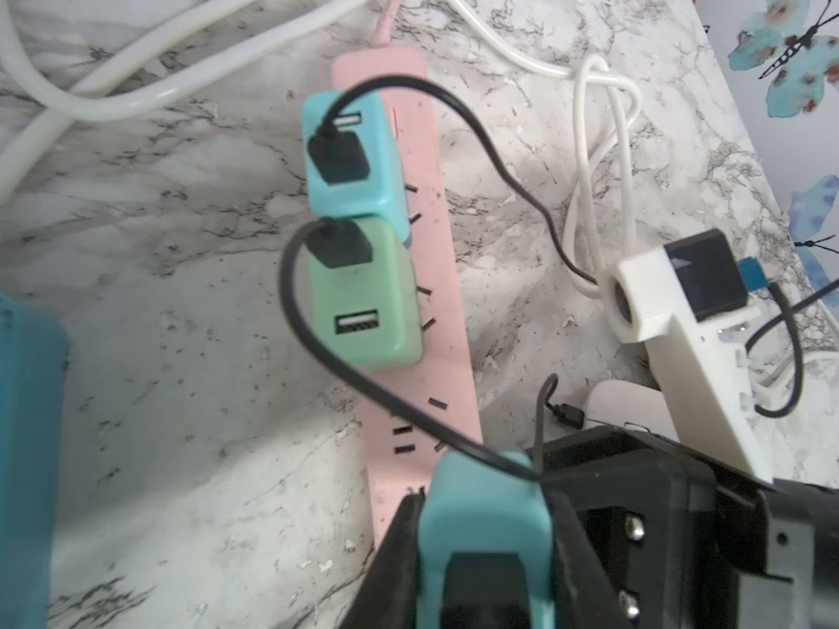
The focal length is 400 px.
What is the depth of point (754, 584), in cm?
10.2
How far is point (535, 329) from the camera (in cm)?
23.0
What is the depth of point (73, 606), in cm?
11.8
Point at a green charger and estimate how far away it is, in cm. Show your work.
Location: (364, 285)
Edge pixels: (353, 218), (372, 370)
Size in the image = √((372 - 353)² + (370 - 218)²) = 153 px
True size ≈ 4.7 cm
Depth = focal length · true size / size in the image = 400 · 4.7 / 153 = 12.3 cm
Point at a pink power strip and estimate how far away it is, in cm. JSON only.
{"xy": [434, 385], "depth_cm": 16.1}
